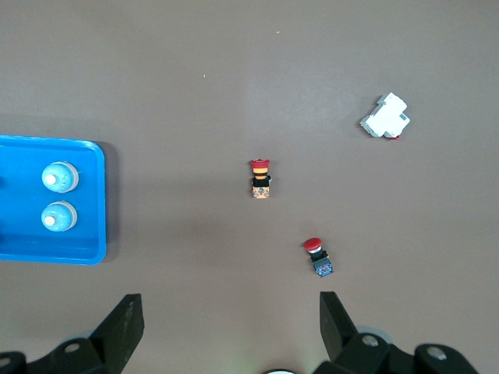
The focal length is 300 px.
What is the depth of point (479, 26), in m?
0.581
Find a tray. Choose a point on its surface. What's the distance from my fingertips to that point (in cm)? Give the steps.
Where the fingertips would meet: at (231, 298), depth ≈ 16.4 cm
Tray: at (26, 241), depth ≈ 65.9 cm
Forward = object depth - fingertip depth = 65.9 - 16.4 = 49.5 cm
Right of the fingertips ≈ -48.4 cm
Down from the fingertips ≈ 5.7 cm
Distance = sqrt(forward^2 + right^2 + down^2) = sqrt(49.5^2 + (-48.4)^2 + 5.7^2) = 69.5 cm
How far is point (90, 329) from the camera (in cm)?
69.9
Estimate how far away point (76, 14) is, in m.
0.582
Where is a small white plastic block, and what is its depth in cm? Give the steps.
Pixel: (387, 121)
Edges: (373, 135), (402, 101)
Span in pixels = sqrt((402 - 373)^2 + (135 - 101)^2) = 45 px
True span ≈ 8.4 cm
Depth = focal length * true span / span in pixels = 300 * 8.4 / 45 = 56.0 cm
